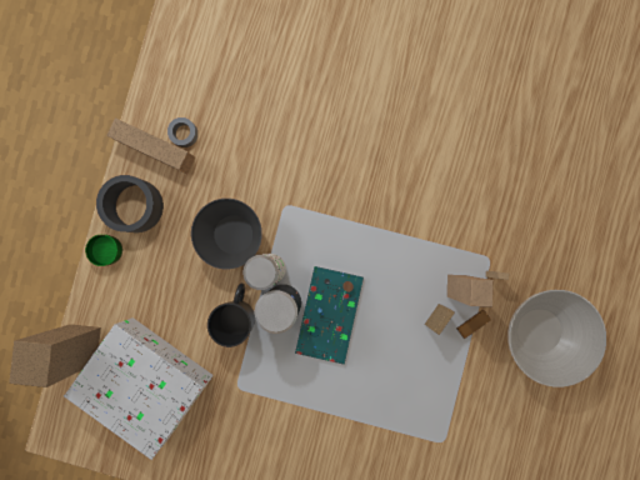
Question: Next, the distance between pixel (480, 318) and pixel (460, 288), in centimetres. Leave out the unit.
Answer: 10.3

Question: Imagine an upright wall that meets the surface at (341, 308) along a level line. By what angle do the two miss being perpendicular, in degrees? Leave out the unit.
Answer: 1

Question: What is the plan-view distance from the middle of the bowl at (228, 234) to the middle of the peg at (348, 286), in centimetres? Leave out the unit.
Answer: 22.6

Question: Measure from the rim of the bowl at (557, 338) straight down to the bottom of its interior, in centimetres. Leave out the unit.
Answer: 5.8

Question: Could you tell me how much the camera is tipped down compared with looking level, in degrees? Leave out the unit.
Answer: 89

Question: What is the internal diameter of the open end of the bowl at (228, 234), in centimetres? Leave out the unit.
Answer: 11.7

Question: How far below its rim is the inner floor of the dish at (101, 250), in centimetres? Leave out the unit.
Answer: 1.9

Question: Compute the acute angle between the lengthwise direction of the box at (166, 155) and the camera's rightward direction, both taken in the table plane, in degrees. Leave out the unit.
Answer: 25

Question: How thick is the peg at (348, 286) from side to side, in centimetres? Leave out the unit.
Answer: 1.7

